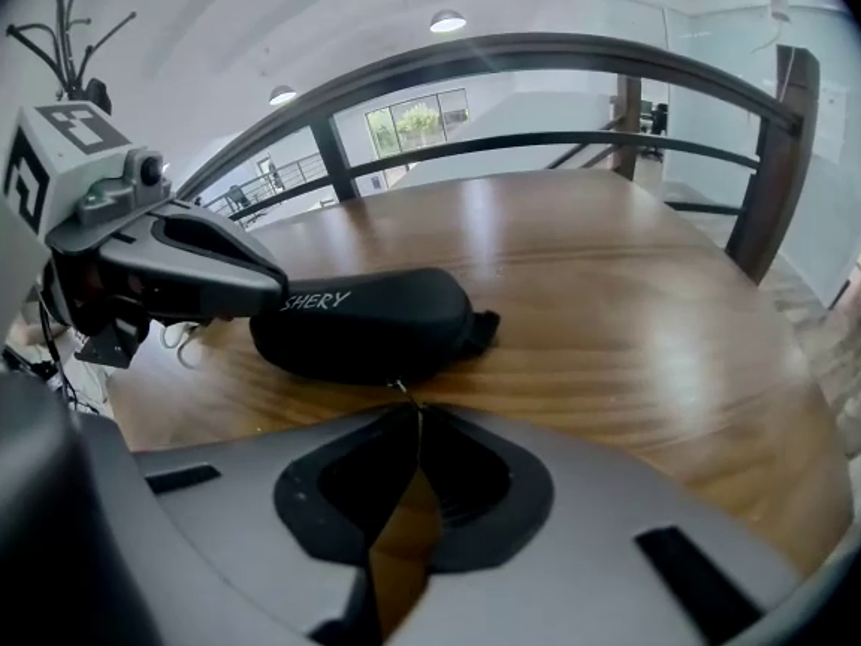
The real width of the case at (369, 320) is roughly 0.060 metres.
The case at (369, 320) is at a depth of 0.108 metres.
